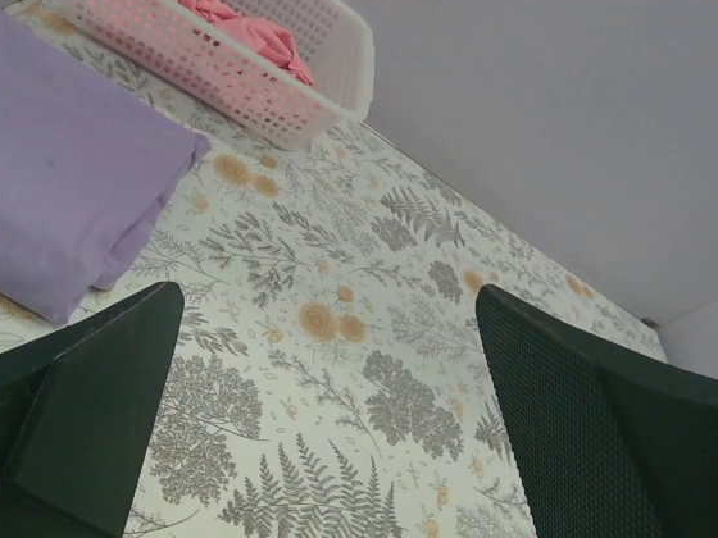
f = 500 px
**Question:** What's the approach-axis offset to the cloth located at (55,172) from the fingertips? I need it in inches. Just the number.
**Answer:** 7.3

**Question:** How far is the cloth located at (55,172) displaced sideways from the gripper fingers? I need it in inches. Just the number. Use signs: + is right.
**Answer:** -7.9

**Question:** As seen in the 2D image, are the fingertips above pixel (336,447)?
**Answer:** yes

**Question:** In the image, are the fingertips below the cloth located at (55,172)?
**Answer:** yes

